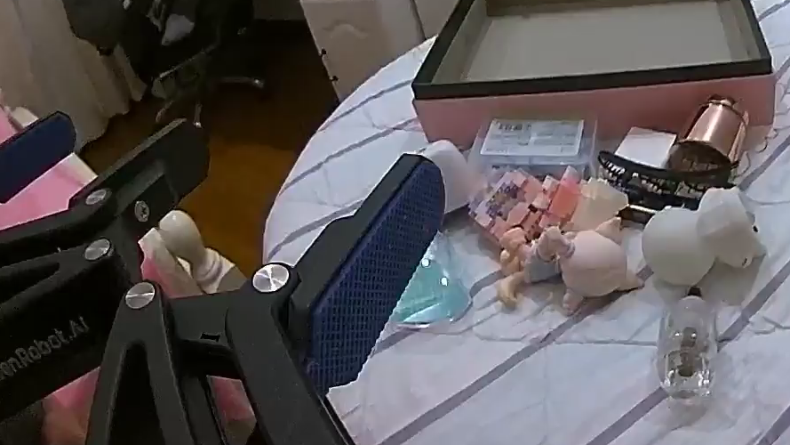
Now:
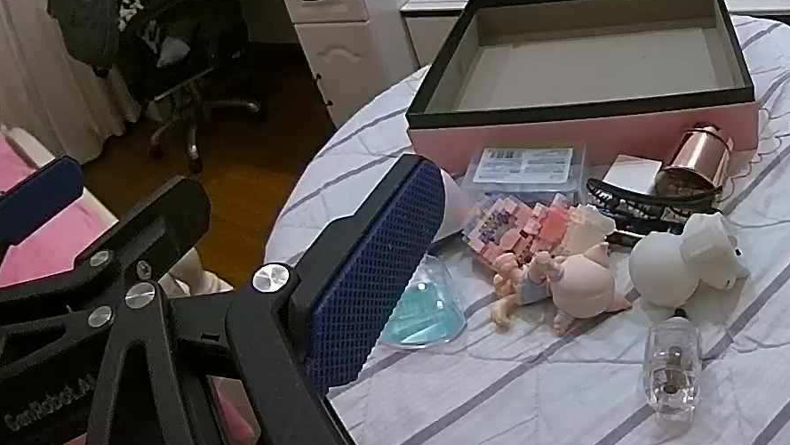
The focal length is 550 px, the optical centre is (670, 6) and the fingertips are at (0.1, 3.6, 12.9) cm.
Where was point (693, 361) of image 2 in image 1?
[708, 343]
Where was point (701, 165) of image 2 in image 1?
[716, 138]
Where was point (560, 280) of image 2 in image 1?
[570, 257]
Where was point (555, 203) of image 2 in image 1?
[566, 176]
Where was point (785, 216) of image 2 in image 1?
out of view
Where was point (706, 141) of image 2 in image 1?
[722, 114]
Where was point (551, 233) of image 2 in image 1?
[561, 208]
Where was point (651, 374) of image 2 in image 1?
[665, 356]
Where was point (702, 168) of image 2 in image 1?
[717, 142]
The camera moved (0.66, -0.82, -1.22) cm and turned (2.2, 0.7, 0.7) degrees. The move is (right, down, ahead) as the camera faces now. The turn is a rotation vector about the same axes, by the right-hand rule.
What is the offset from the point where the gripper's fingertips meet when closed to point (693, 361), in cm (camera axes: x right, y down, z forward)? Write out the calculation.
Match in image 1: (708, 343)
Lens distortion: too large to triangulate
Depth by eye ≈ 24.7 cm
Right of the camera ≈ 1.2 cm
Down from the camera ≈ 18.8 cm
Offset = (right, down, depth) − fingertips = (1.2, 18.8, 24.7) − (0.1, 3.6, 12.9) = (1.1, 15.2, 11.8) cm
Between the fingers? no
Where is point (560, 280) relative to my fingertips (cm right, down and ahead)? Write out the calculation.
Match in image 1: (570, 257)
Lens distortion: too large to triangulate
Depth by eye ≈ 28.8 cm
Right of the camera ≈ -6.4 cm
Down from the camera ≈ 16.0 cm
Offset = (right, down, depth) − fingertips = (-6.4, 16.0, 28.8) − (0.1, 3.6, 12.9) = (-6.5, 12.4, 15.9) cm
Between the fingers? no
